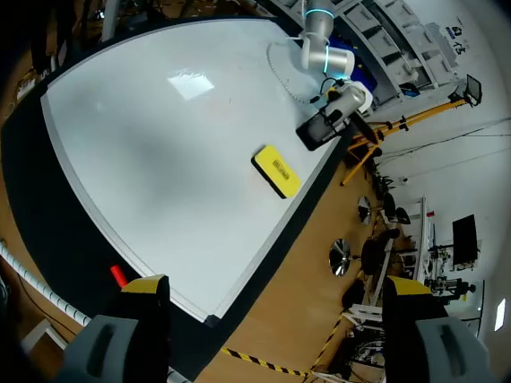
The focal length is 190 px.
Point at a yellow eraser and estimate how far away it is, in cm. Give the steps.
Pixel: (268, 161)
Endpoints: (260, 151), (295, 193)
Apparent size = √((295 − 260)² + (193 − 151)²) = 55 px
Physical size ≈ 11.0 cm
Distance from the camera = focal length × physical size ÷ apparent size = 190 × 11.0 ÷ 55 = 38.0 cm
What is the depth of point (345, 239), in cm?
183.3
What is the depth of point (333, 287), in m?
1.604
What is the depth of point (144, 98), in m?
0.247
